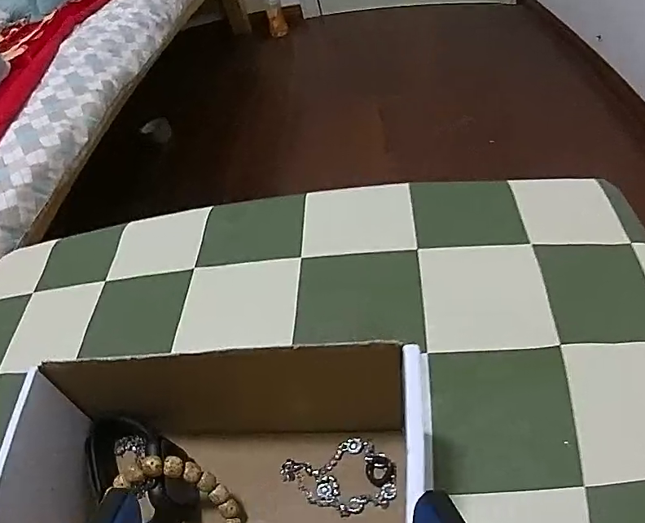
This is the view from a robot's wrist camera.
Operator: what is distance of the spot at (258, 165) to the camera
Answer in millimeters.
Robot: 1218 mm
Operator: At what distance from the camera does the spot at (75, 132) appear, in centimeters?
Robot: 64.6 cm
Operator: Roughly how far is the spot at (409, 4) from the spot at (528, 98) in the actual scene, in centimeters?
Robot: 95.6 cm
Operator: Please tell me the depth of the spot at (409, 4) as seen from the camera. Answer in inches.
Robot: 77.4 in
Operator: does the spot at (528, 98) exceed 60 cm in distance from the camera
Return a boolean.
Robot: true
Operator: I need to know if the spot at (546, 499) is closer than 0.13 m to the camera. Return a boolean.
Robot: false
